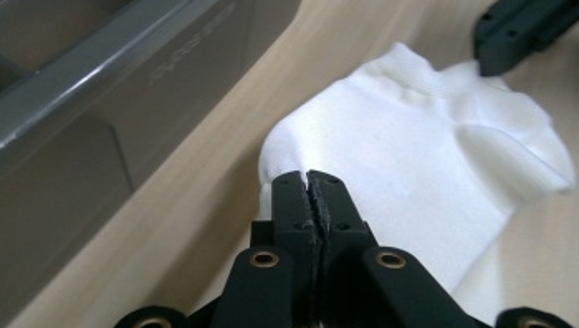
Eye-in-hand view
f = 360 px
[request] Which is nearer to the camera, would you say: the spot at (65, 163) or the spot at (548, 305)?
1: the spot at (65, 163)
2: the spot at (548, 305)
[reply] 1: the spot at (65, 163)
[request] If you measured from the camera, would the spot at (464, 196) or the spot at (525, 75) be closer?
1: the spot at (525, 75)
2: the spot at (464, 196)
[reply] 2: the spot at (464, 196)
[request] Give the 3D distance separating the spot at (548, 305) and the spot at (525, 75).
1: 40.0 cm
2: 23.9 cm
3: 14.3 cm
4: 8.5 cm
[reply] 3: 14.3 cm
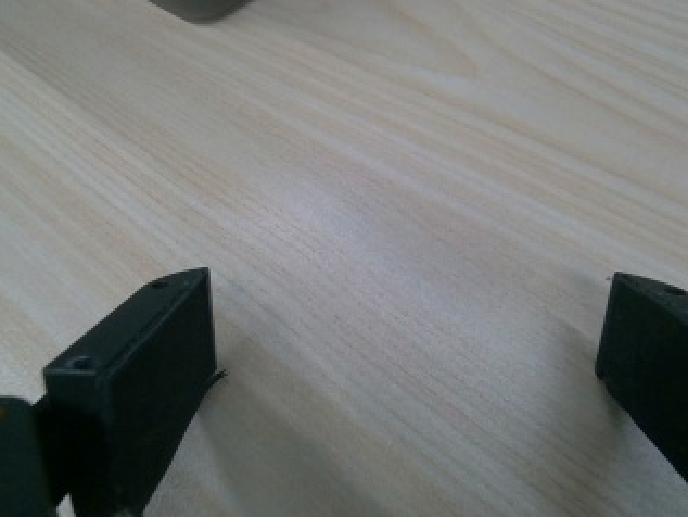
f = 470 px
[request] Which is nearer to the camera, would you say: the spot at (18, 79) or the spot at (339, 244)?
1: the spot at (339, 244)
2: the spot at (18, 79)
[reply] 1: the spot at (339, 244)
[request] If you measured from the camera, would the spot at (44, 105) or the spot at (513, 470) be closer?
1: the spot at (513, 470)
2: the spot at (44, 105)
[reply] 1: the spot at (513, 470)
[request] Give the 3D distance separating the spot at (561, 333) and the spot at (18, 79).
1: 10.1 cm
2: 17.0 cm
[reply] 2: 17.0 cm
